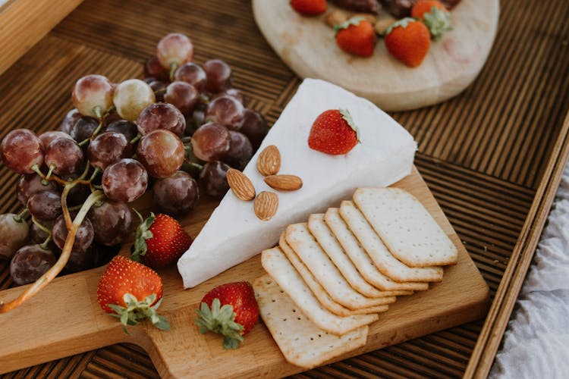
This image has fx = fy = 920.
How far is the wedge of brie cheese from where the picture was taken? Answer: It's about 54.9 centimetres away.
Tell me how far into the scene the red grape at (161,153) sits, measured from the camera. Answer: About 51.2 centimetres from the camera.
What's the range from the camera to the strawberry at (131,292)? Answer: Looks like 49.4 centimetres.
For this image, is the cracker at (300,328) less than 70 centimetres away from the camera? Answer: Yes
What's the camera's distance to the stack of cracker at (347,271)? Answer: It's 50.6 centimetres away.
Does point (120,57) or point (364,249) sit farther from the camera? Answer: It's point (120,57).
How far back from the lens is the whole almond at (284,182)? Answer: The camera is 53.4 centimetres from the whole almond at (284,182).
